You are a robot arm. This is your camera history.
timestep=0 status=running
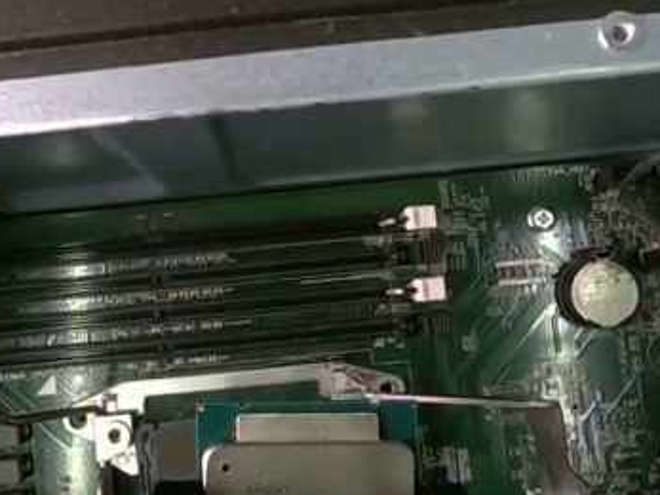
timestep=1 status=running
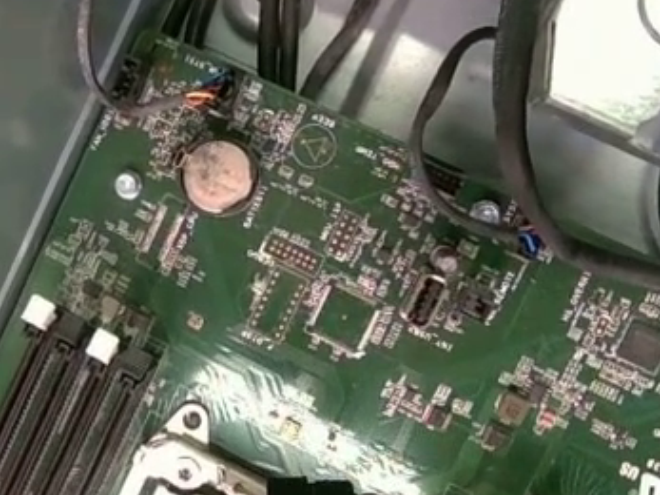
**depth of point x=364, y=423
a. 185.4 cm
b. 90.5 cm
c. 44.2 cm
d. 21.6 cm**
d. 21.6 cm

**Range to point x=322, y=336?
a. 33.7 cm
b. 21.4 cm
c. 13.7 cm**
b. 21.4 cm

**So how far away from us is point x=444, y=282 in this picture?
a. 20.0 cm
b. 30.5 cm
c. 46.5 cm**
a. 20.0 cm

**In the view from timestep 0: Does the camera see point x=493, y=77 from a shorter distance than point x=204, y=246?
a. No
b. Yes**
b. Yes

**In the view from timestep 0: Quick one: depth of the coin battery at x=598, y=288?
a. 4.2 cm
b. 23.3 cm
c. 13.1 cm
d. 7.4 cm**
b. 23.3 cm

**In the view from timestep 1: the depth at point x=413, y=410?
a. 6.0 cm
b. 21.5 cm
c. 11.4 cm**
b. 21.5 cm

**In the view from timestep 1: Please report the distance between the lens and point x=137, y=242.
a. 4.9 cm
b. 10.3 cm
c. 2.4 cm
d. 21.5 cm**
d. 21.5 cm

